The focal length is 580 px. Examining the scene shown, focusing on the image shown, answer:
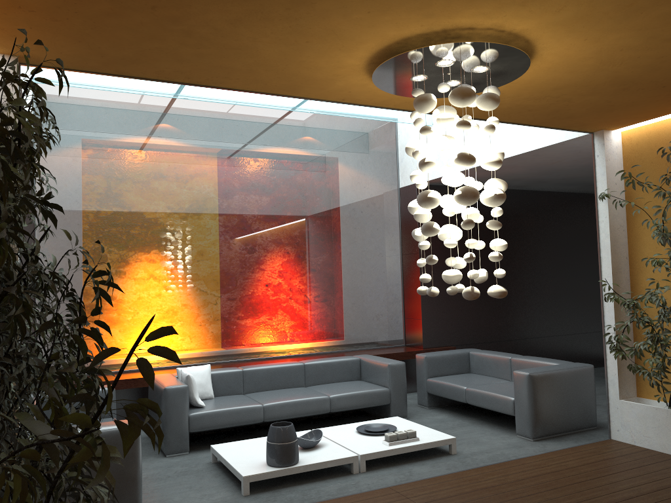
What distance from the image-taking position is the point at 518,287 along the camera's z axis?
9.24 metres

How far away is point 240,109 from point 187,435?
4.35 metres

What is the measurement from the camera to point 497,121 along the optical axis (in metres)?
3.76

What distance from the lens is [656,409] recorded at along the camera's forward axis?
517 cm

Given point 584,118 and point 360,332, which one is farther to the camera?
point 360,332

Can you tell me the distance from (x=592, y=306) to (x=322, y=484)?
7016mm

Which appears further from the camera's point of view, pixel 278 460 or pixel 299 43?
pixel 278 460

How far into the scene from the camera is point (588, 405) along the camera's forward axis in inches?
234

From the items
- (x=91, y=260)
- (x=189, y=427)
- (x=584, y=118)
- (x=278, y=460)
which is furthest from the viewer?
(x=91, y=260)

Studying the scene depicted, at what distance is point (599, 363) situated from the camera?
32.7 ft

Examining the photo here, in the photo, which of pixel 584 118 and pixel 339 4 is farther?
pixel 584 118

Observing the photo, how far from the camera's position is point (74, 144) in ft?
22.7

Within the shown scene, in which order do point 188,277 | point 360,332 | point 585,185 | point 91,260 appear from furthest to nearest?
point 585,185, point 360,332, point 188,277, point 91,260

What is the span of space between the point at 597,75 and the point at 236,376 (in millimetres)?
4649

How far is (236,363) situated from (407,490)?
11.9 feet

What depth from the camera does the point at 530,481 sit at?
4500mm

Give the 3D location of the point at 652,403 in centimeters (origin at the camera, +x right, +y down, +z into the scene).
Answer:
(297, 143, 545)

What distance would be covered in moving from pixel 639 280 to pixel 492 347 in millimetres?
3600

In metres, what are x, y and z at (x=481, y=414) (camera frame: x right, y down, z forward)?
(1.71, 1.91, 6.79)

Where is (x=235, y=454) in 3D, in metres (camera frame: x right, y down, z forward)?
(-0.86, 1.75, 4.99)

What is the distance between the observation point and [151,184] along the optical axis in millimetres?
7294

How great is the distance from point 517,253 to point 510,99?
507cm

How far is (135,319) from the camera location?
712 centimetres
